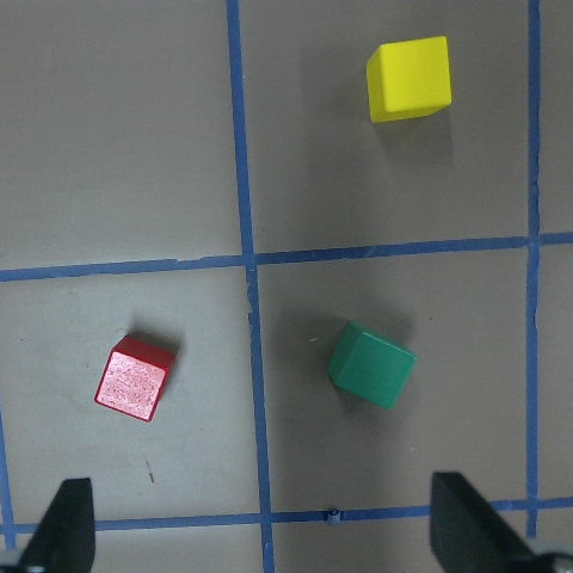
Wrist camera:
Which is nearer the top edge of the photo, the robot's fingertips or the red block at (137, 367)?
the red block at (137, 367)
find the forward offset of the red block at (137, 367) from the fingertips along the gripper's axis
28.9cm
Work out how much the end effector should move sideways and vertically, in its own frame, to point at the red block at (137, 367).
left by 7.5cm / down by 3.8cm
